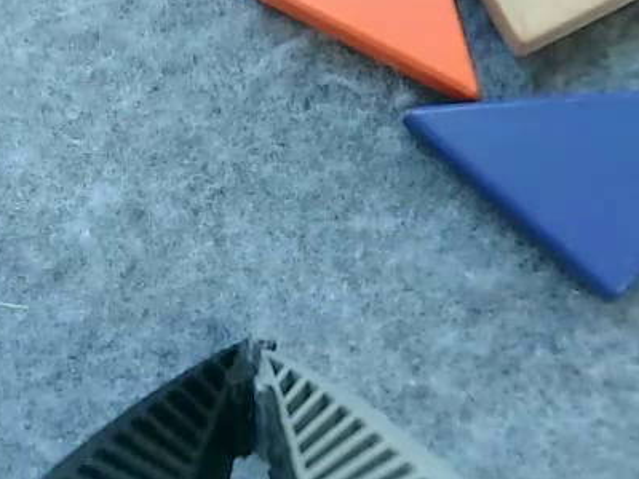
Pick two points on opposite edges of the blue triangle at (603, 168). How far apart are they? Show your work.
Real size ~ 3.4 cm
Edge pixels: (599, 93), (612, 297)
Size in the image = sqrt((612 - 599)**2 + (297 - 93)**2) = 204 px
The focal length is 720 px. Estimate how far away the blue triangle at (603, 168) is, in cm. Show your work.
Distance from the camera = focal length * real size / size in the image = 720 * 3.4 / 204 = 12.0 cm
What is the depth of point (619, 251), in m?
0.12
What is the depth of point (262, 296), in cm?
13.7
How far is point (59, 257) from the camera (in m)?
0.14
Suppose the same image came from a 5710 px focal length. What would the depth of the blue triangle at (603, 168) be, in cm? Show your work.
Distance from the camera = focal length * real size / size in the image = 5710 * 3.4 / 204 = 95.2 cm
